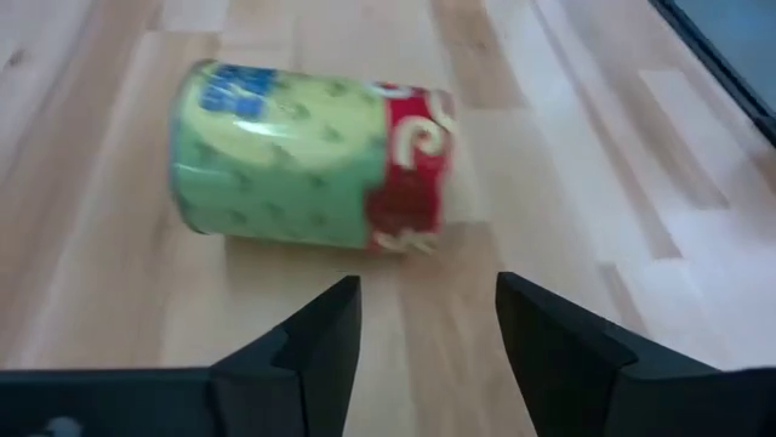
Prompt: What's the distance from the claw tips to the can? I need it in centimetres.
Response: 5.3 centimeters

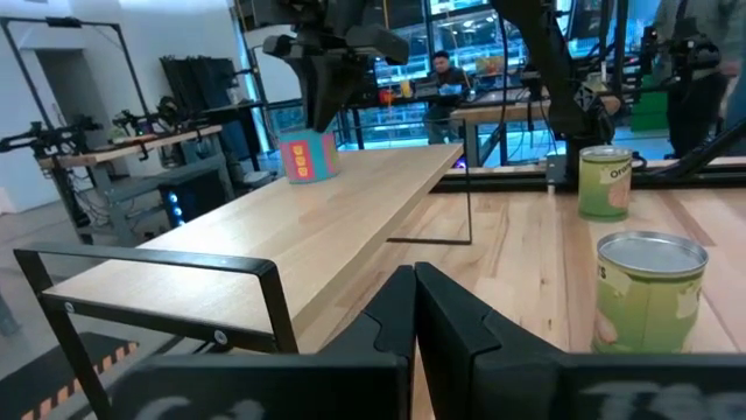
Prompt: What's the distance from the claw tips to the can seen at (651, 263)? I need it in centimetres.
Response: 24.5 centimeters

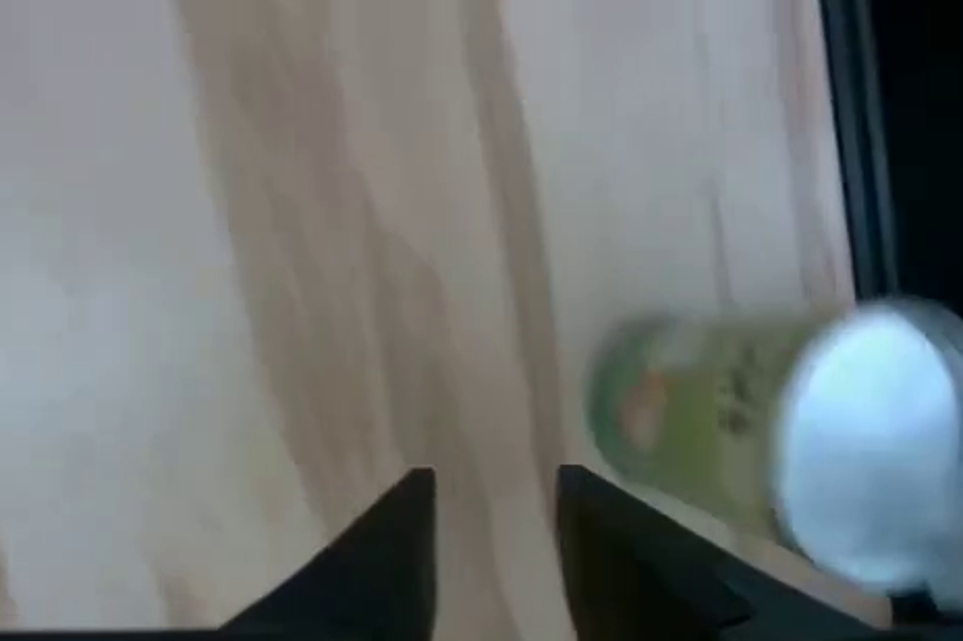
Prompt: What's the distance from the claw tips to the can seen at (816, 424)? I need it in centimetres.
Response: 9.1 centimeters

